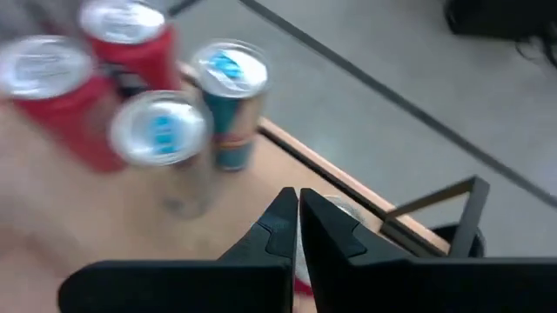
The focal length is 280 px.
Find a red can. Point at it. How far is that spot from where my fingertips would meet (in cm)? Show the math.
Where the fingertips would meet: at (304, 201), depth ≈ 10.9 cm
Red can: at (61, 91), depth ≈ 18.2 cm
Forward = object depth − fingertip depth = 18.2 − 10.9 = 7.3 cm
Right of the fingertips ≈ -15.1 cm
Down from the fingertips ≈ -5.9 cm
Distance = √(forward² + right² + down²) = √(7.3² + (-15.1)² + (-5.9)²) = 17.8 cm
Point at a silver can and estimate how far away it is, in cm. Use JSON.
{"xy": [161, 123], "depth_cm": 17.0}
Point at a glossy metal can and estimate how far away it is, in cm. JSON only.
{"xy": [229, 63], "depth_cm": 19.6}
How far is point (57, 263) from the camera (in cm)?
28.2
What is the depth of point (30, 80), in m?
0.181
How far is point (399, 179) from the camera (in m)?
1.337
